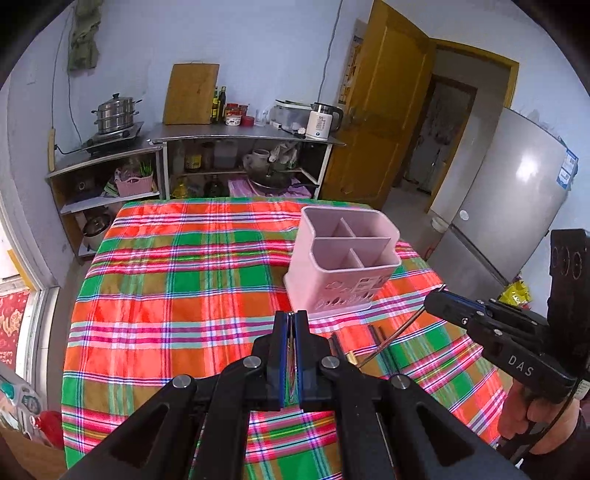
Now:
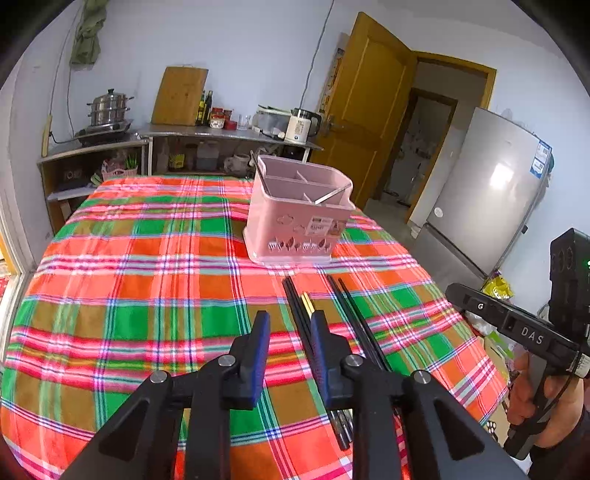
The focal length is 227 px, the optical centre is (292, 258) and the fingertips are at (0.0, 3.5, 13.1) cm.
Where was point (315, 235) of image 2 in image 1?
[360, 290]
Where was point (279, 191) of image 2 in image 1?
[327, 252]
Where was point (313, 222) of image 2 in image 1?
[360, 283]
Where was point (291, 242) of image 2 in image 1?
[337, 299]
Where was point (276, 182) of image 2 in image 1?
[324, 242]
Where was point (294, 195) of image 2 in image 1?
[342, 254]
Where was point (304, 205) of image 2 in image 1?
[354, 271]
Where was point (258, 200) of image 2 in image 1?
[303, 256]
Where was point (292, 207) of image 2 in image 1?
[343, 275]
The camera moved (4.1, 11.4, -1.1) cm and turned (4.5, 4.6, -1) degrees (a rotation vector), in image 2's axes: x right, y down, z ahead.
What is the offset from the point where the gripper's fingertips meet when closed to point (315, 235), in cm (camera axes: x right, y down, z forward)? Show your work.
Same point in image 1: (360, 290)
Lens distortion: small
With the camera's turn undone = (360, 290) rotated by (-4.5, -4.6, 1) degrees = (341, 309)
Disparity in y = 309 - 235 = 74 px
Pixels from centre = 309 - 258 = 51 px
Depth = (focal length × move down - pixels from centre × move ahead) / disparity = (227 × 11.4 - 51 × (-1.1)) / 74 = (2587.8 - (-56.1)) / 74 = 2643.9 / 74 = 35.7 cm
Right of the camera = (x - centre x) × depth / focal length = (315 - 292) × 35.7 / 227 = 3.6 cm
Down from the camera = (y - centre y) × depth / focal length = (235 - 258) × 35.7 / 227 = -3.6 cm
From the fingertips = (right, down, depth) - fingertips = (3.6, -3.6, 35.7) - (0.0, 3.5, 13.1) = (3.6, -7.1, 22.6) cm
Is that point where the fingertips would close? no
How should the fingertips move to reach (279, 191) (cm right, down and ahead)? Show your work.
Same point in image 1: (327, 252)
Lens distortion: small
With the camera's turn undone = (327, 252) rotated by (-4.5, -4.6, 1) degrees = (308, 270)
Disparity in y = 270 - 191 = 79 px
Pixels from centre = 270 - 258 = 12 px
Depth = (focal length × move down - pixels from centre × move ahead) / disparity = (227 × 11.4 - 12 × (-1.1)) / 79 = (2587.8 - (-13.2)) / 79 = 2601 / 79 = 32.9 cm
Right of the camera ≈ -1.9 cm
Down from the camera ≈ -9.9 cm
From the fingertips = (right, down, depth) - fingertips = (-1.9, -9.9, 32.9) - (0.0, 3.5, 13.1) = (-1.9, -13.4, 19.8) cm
Is that point where the fingertips would close? no
